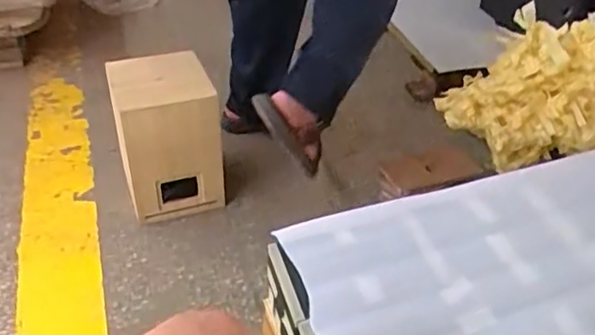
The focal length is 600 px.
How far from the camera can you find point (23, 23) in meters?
1.510

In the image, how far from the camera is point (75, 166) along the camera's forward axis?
1.354 meters

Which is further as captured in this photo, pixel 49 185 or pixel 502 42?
pixel 502 42

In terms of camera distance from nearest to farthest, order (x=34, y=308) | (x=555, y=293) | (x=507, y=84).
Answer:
1. (x=555, y=293)
2. (x=34, y=308)
3. (x=507, y=84)

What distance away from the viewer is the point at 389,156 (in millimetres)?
1405

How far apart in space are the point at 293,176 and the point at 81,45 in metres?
0.752

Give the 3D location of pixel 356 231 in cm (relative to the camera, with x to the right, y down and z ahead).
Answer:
(8.3, 9.1, 85.2)

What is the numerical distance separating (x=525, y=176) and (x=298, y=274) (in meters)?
0.414

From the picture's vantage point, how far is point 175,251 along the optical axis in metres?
1.165

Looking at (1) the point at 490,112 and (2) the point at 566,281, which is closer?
(2) the point at 566,281

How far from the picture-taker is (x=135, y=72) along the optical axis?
3.706 feet

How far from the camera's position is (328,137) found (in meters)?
1.579

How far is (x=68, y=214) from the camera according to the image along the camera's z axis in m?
1.268

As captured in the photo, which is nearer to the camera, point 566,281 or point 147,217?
point 566,281

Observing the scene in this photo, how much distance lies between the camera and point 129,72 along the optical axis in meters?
1.135

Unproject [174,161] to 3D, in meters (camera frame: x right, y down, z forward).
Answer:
(-0.238, -0.012, 1.157)

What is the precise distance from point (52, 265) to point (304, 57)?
63.4cm

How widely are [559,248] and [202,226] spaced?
0.687 m

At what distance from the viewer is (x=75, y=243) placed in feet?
3.961

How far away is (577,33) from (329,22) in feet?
2.085

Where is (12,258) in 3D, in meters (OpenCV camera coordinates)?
(-0.547, 0.175, 1.149)

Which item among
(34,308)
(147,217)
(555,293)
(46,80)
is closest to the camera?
(555,293)

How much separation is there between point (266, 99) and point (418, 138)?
470mm
